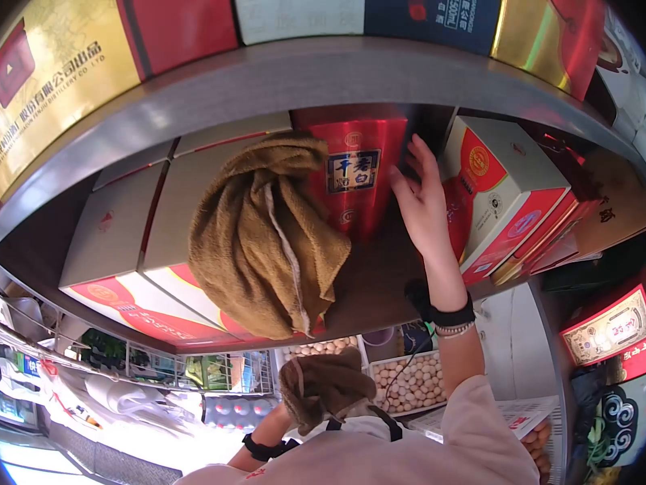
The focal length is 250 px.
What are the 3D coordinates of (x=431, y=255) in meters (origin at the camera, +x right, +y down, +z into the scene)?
(0.118, 0.013, 0.253)

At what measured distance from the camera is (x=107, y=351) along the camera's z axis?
0.312 meters

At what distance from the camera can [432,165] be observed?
255 millimetres

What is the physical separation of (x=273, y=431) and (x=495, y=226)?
0.439 meters

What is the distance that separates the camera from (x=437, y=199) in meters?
0.245

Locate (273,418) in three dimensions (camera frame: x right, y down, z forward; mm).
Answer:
(-79, 284, 323)

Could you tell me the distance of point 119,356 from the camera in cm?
31.8

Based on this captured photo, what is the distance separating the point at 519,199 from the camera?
19.4cm

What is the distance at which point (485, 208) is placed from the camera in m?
0.247

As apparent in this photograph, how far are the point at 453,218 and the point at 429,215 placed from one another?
10.7cm

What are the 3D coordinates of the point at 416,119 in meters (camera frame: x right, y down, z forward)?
(0.160, -0.211, 0.368)

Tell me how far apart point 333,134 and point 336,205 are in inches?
4.81

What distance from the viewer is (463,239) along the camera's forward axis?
12.13 inches

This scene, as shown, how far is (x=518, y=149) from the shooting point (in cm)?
22.4

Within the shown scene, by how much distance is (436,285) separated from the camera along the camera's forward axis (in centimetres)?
27.0
